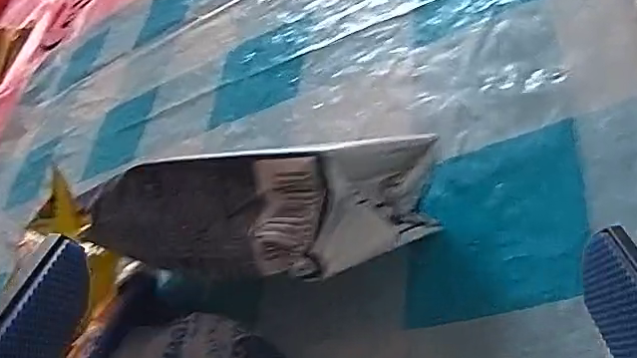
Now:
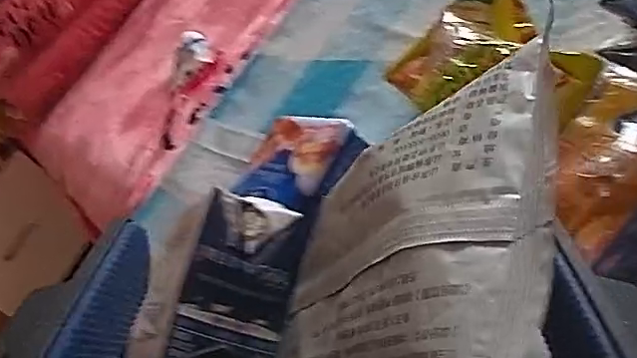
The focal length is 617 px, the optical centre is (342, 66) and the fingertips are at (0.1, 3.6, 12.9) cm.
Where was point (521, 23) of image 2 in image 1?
[82, 228]
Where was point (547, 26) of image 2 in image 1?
[93, 226]
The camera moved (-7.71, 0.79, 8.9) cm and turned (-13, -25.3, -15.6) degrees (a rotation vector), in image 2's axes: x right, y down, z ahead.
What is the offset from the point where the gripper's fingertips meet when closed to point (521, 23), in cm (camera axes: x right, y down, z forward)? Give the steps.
In image 1: (82, 228)
Lens distortion: too large to triangulate
Estimated depth ≈ 23.8 cm
Right of the camera ≈ 7.2 cm
Down from the camera ≈ -1.7 cm
From the fingertips = (right, down, depth) − fingertips = (7.2, -1.7, 23.8) − (0.1, 3.6, 12.9) = (7.1, -5.3, 10.9) cm
Would closing now pinch that exact spot? no
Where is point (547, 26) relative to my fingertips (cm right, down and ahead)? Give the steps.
In image 1: (93, 226)
Lens distortion: too large to triangulate
Estimated depth ≈ 22.6 cm
Right of the camera ≈ 7.9 cm
Down from the camera ≈ -1.5 cm
From the fingertips = (right, down, depth) − fingertips = (7.9, -1.5, 22.6) − (0.1, 3.6, 12.9) = (7.8, -5.1, 9.7) cm
Would closing now pinch that exact spot? no
